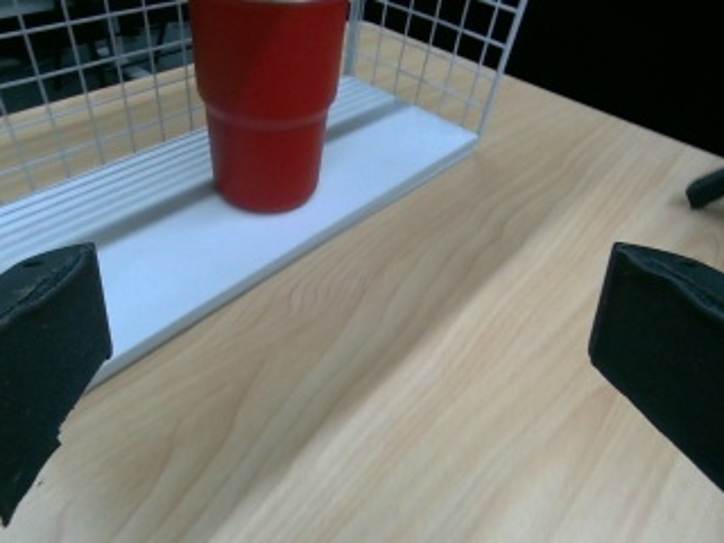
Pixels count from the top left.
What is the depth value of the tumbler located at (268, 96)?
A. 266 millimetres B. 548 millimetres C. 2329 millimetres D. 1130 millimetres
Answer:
A.
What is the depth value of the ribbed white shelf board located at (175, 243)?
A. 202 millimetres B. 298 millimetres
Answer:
B.
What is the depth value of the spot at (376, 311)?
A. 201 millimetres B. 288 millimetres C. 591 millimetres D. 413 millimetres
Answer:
B.
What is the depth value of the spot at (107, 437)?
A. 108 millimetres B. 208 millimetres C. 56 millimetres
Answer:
B.
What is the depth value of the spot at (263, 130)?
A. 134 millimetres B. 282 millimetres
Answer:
B.
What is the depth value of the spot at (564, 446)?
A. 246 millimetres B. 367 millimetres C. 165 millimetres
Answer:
A.
